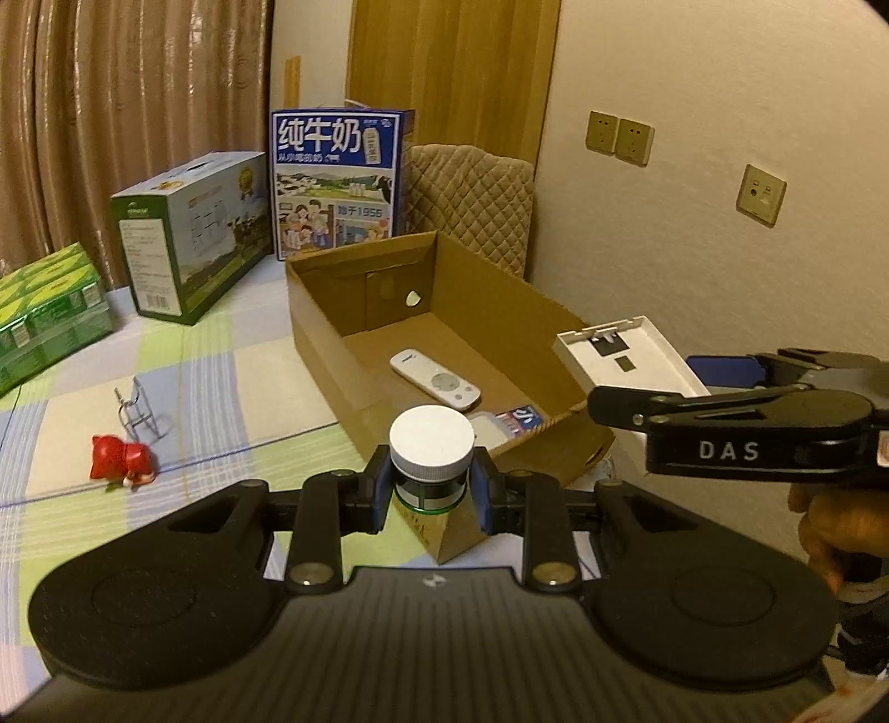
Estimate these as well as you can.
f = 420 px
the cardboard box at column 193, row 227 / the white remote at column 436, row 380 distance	0.40m.
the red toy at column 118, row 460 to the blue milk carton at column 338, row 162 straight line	0.52m.
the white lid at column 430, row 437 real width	0.03m.
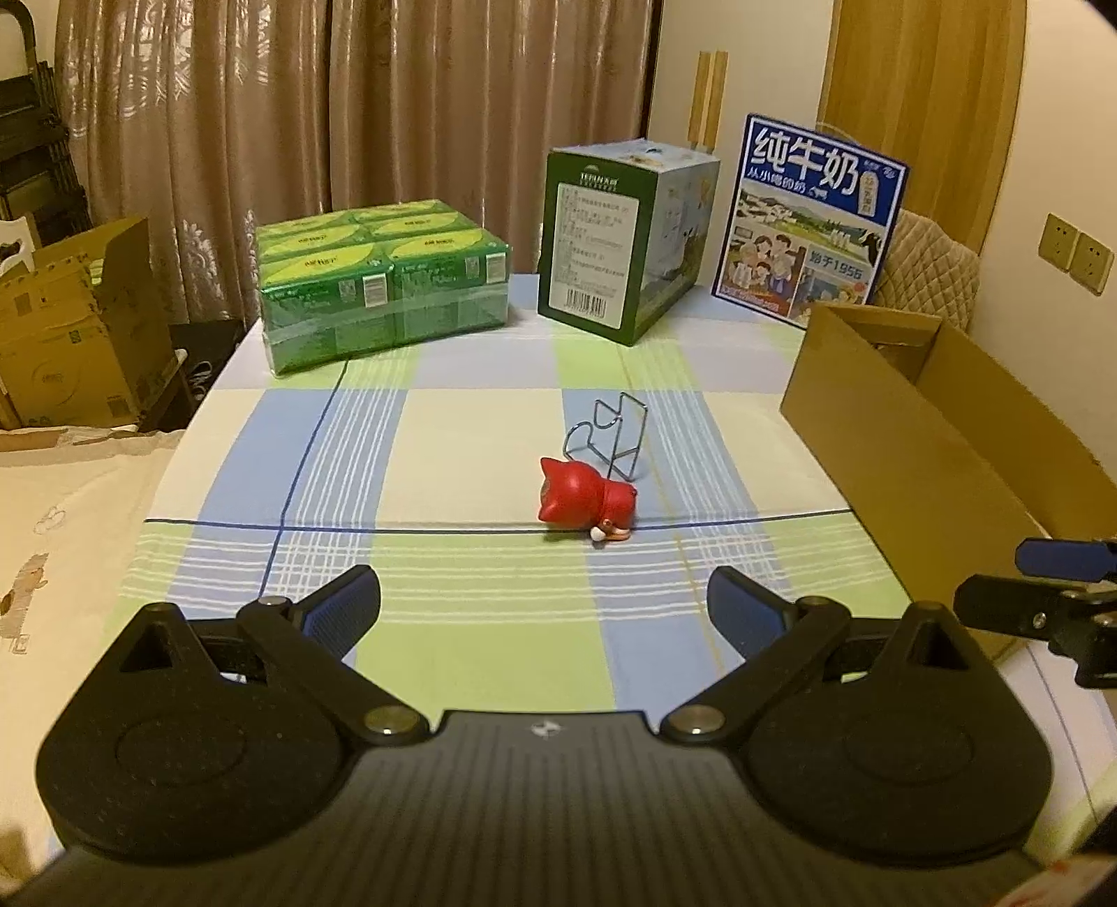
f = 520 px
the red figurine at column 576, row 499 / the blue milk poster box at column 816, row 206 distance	0.53m.
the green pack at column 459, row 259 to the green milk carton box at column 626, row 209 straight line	0.18m.
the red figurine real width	0.04m.
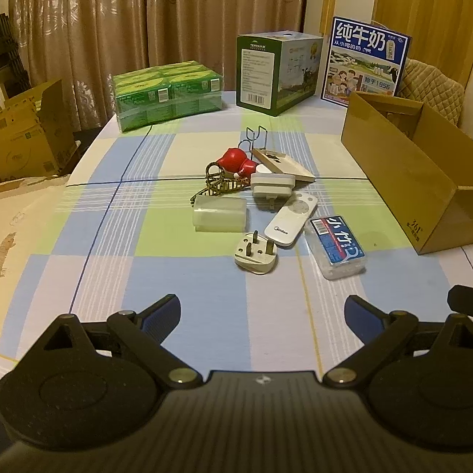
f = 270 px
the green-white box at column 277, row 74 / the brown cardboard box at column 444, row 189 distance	0.46m.
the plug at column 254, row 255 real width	0.05m.
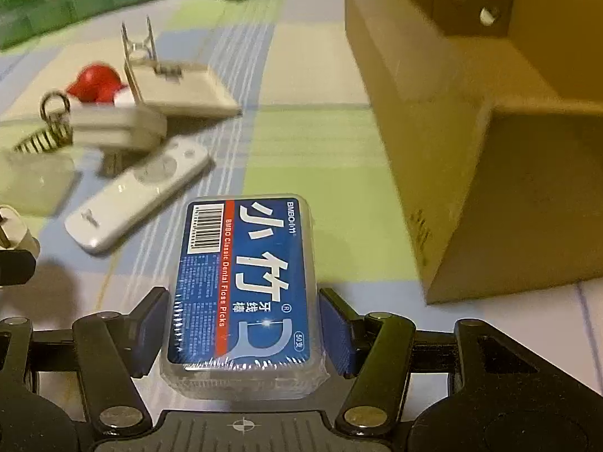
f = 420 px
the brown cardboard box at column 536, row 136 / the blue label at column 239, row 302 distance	0.12m.
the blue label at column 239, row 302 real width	0.04m.
